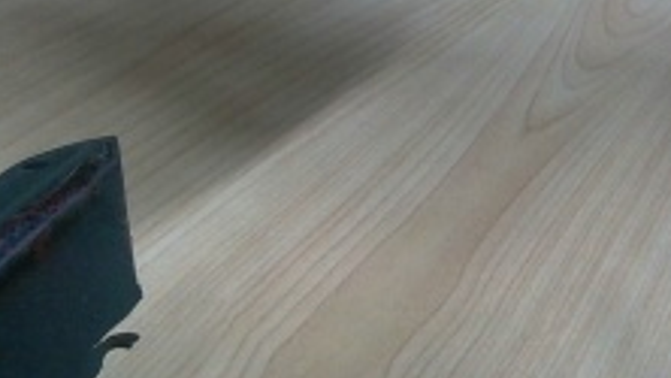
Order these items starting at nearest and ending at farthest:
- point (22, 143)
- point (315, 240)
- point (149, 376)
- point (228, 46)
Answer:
point (149, 376) < point (315, 240) < point (22, 143) < point (228, 46)

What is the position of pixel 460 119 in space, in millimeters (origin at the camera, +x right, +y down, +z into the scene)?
(40, -22, 204)

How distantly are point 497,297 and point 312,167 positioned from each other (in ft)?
0.21

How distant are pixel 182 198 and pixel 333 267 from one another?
4.7cm

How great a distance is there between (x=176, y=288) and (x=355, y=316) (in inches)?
1.64

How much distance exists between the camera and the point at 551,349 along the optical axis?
14.2 cm

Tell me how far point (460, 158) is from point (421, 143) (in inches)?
0.50

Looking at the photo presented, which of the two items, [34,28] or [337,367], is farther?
[34,28]

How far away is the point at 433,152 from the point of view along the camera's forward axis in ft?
0.63

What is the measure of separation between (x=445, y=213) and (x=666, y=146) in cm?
7.8

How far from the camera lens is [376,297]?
0.504ft

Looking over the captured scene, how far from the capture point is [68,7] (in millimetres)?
255

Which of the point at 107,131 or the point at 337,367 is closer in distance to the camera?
the point at 337,367

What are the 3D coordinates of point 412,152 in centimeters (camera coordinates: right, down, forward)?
(2.3, -1.1, 19.1)

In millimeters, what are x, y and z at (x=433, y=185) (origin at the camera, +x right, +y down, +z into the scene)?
(28, -1, 181)

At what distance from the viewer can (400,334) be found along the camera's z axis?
14.6 centimetres

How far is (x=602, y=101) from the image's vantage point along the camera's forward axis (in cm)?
21.1

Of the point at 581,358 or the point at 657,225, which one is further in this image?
the point at 657,225

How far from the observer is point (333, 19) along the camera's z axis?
24.9cm

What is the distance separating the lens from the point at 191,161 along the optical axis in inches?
7.41

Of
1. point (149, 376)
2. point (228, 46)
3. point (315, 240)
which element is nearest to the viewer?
point (149, 376)

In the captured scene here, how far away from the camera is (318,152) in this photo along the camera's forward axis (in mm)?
191

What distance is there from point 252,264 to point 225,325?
1.8cm
